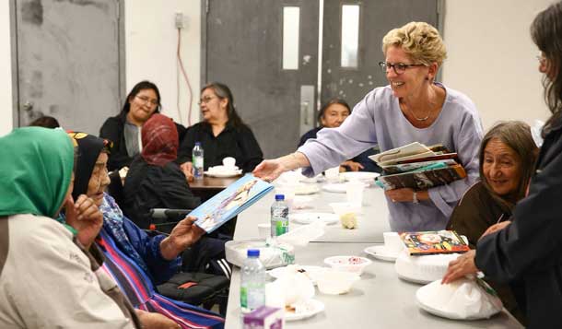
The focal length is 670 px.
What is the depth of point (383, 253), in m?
2.666
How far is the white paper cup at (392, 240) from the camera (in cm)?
264.8
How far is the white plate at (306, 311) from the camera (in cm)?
201.0
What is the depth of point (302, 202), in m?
3.924
